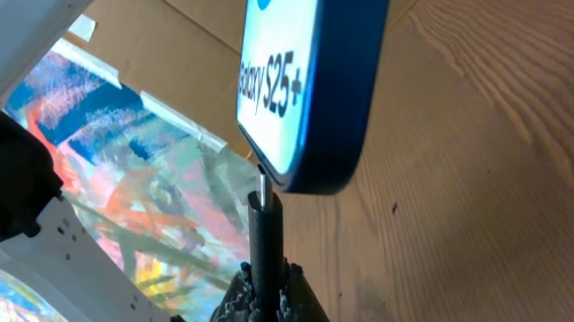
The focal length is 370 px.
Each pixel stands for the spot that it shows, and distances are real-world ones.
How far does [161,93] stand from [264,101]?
832 mm

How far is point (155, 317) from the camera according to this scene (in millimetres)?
376

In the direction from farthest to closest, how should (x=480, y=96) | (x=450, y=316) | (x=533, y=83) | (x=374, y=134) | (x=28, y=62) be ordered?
(x=374, y=134) → (x=480, y=96) → (x=533, y=83) → (x=450, y=316) → (x=28, y=62)

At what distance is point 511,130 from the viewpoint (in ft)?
1.237

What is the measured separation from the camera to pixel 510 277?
30.0cm

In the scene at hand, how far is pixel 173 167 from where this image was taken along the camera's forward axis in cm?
99.2

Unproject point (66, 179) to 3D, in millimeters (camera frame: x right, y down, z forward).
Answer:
(-630, 52, 1011)

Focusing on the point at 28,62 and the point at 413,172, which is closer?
the point at 28,62

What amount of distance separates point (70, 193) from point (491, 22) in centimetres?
108.1

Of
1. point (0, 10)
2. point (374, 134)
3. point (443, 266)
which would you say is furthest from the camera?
point (374, 134)

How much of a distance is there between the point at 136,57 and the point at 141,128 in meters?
0.196

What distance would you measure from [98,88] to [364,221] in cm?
71.6

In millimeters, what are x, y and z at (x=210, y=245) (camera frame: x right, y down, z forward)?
(-242, 268, 1159)

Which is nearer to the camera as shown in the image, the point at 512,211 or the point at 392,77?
the point at 512,211

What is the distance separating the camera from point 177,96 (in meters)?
0.849

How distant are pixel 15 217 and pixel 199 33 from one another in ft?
1.938

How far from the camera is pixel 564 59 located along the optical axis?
0.374 metres

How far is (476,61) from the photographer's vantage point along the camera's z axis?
476 mm

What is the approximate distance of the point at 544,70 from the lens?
1.263 ft

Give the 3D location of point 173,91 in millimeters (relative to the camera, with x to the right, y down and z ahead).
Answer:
(-261, -161, 840)

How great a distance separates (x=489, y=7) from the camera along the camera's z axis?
516 mm

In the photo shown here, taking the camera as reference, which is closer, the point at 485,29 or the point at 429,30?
the point at 485,29

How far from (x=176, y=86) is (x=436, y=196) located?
2.062 ft
